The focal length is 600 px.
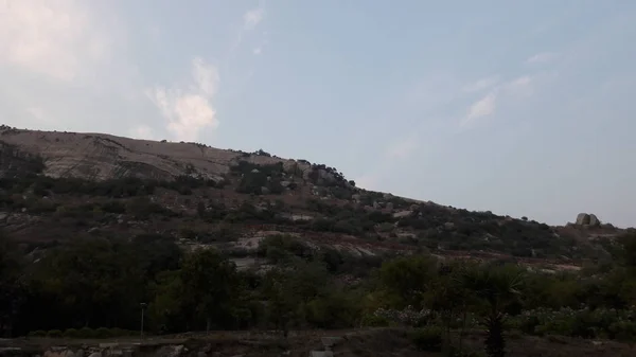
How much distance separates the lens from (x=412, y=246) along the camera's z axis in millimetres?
63625

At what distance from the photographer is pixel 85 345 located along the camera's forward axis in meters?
16.8

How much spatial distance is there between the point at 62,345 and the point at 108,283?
394 inches

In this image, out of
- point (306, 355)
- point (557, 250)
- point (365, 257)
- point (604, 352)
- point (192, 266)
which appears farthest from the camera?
point (557, 250)

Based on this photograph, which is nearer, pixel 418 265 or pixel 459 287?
pixel 459 287

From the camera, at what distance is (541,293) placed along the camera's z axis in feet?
108

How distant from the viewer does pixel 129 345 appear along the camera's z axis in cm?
1655

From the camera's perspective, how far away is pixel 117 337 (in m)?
21.5

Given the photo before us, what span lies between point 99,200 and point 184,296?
50.8 metres

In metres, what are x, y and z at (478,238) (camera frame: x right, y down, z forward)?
(19.23, 7.24, 72.31)

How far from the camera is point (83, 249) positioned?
28453mm

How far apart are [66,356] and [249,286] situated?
2229 centimetres

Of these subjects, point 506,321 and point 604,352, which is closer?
point 604,352

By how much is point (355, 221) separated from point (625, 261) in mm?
45050

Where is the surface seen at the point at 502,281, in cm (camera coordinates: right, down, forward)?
(528, 293, 1723)

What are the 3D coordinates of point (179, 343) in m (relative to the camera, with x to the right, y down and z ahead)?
(-3.82, 4.56, 16.66)

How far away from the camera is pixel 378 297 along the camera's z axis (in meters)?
33.0

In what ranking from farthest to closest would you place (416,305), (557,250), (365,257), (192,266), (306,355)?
(557,250)
(365,257)
(416,305)
(192,266)
(306,355)

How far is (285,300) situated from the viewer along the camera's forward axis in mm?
22672

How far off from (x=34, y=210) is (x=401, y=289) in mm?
45272

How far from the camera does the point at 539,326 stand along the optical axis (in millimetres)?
24500

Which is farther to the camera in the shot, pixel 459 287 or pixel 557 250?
pixel 557 250

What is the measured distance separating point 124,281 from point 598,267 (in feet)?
101
